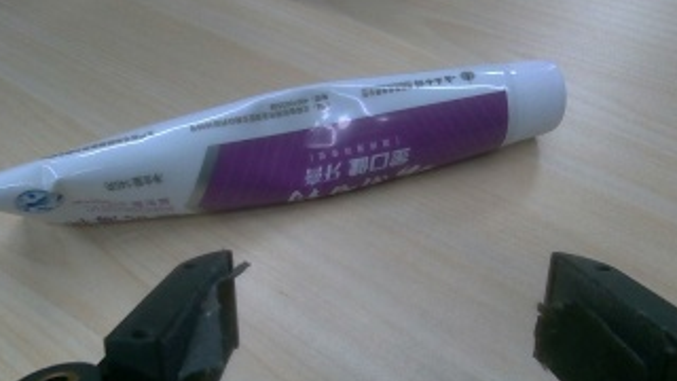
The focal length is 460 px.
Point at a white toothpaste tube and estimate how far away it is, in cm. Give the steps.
Location: (299, 144)
Endpoints: (250, 97), (267, 204)
Apparent span = √((267 − 250)² + (204 − 97)²) = 108 px
True span ≈ 3.5 cm
Distance from the camera = focal length × true span ÷ apparent span = 460 × 3.5 ÷ 108 = 14.9 cm
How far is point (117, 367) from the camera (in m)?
0.065
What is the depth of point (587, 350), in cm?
8.1
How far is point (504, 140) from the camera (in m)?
0.166
